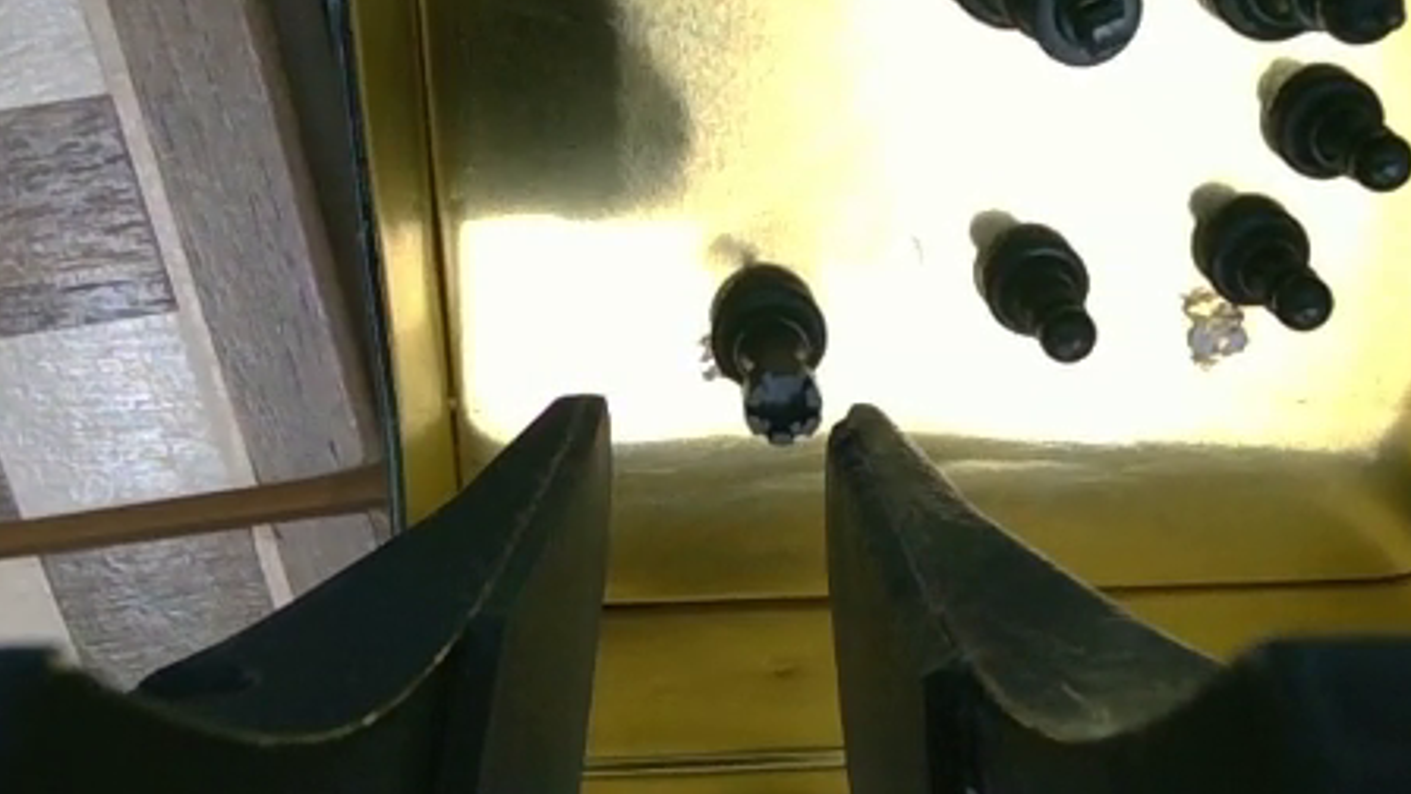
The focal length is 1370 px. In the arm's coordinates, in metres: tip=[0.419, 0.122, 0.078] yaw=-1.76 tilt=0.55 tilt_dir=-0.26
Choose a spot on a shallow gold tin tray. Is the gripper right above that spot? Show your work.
Shallow gold tin tray: at (691, 89)
Spot straight below the gripper: (698, 258)
Offset right in the picture: about -0.001 m
Offset up in the picture: about 0.025 m
Picture right, in the arm's axes = (cos(yaw), sin(yaw)) = (cos(-1.76), sin(-1.76)) = (-0.188, -0.982)
Picture up, in the arm's axes = (-sin(yaw), cos(yaw)) = (0.982, -0.188)
Move = offset right * picture right + offset up * picture up = -0.001 * (-0.188, -0.982) + 0.025 * (0.982, -0.188) = (0.025, -0.004) m
Goal = tip + move = (0.419, 0.122) + (0.025, -0.004) = (0.444, 0.118) m
Distance to move = sqrt(0.025^2 + (-0.004)^2) = 0.025 m
Lined up (within 0.02 m)? 0.025 >= 0.02, so no
